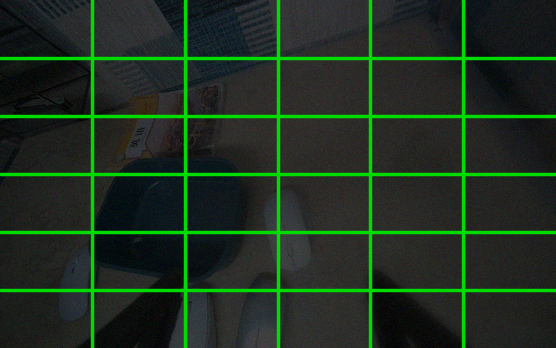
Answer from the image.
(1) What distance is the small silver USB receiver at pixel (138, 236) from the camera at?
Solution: ~36.3 cm
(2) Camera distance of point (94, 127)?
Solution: ~53.7 cm
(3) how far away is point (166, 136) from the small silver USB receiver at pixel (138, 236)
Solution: ~19.8 cm
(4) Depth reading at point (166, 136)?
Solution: ~43.3 cm
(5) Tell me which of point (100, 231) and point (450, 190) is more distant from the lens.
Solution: point (100, 231)
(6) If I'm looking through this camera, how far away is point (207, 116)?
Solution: ~42.6 cm
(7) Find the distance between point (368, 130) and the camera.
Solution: ~33.9 cm
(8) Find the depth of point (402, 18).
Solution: ~43.6 cm
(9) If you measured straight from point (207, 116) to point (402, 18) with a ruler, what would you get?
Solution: ~48.0 cm
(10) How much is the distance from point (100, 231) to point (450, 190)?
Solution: ~54.2 cm
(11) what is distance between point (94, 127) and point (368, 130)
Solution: ~69.0 cm
